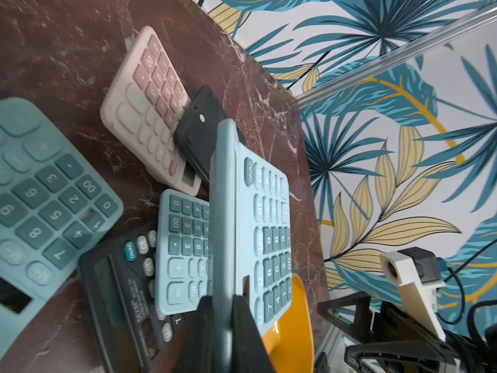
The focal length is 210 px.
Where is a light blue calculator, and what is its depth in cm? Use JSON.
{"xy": [20, 205], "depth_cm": 14.7}
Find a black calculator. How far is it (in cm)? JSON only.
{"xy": [136, 333], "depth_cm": 18.5}
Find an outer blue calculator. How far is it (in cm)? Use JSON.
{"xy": [183, 216], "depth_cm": 24.1}
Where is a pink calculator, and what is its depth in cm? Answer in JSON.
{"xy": [146, 101], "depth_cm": 20.1}
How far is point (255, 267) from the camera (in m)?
0.135
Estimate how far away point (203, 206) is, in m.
0.275
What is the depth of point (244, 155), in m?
0.127
